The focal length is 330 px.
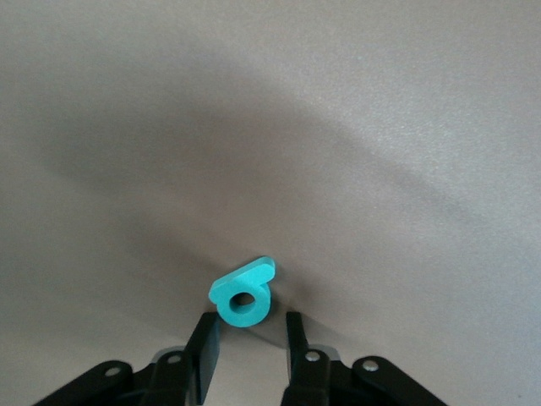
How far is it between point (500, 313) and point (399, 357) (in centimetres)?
5.1

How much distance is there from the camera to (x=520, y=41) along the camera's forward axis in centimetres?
12.4

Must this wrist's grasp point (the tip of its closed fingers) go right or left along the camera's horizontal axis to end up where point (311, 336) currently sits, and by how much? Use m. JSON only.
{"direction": "right", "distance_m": 0.029}

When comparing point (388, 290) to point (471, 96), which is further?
point (388, 290)

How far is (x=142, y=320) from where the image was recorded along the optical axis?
0.154 meters

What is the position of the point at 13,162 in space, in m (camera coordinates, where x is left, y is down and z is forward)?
(0.109, -0.019, 0.137)

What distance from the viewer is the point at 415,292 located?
0.149 m

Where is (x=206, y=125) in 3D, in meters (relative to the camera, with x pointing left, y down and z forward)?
(0.027, -0.033, 0.133)

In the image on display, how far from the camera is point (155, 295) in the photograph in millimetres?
151

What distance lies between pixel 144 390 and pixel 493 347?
0.155 metres

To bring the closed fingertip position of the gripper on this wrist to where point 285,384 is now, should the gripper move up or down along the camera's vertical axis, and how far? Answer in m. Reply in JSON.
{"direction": "down", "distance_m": 0.026}

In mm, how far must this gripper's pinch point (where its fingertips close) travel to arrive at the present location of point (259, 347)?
10

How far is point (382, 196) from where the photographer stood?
13.9cm

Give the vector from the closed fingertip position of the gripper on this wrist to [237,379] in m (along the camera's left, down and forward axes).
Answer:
(0.008, 0.023, -0.003)

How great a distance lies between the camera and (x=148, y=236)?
144 mm

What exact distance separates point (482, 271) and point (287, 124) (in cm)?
10.9

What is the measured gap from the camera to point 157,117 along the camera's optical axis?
0.433 ft

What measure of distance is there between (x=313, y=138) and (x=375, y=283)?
2.80 inches

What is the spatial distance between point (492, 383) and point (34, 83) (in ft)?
0.809

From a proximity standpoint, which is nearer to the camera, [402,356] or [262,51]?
[262,51]

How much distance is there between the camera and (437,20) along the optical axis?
12.2 centimetres

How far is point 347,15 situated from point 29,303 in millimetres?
187

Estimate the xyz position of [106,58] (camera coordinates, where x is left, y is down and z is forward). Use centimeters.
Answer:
(6.5, -5.8, 12.7)

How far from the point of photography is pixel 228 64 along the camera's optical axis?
0.127 metres

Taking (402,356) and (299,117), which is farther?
(402,356)
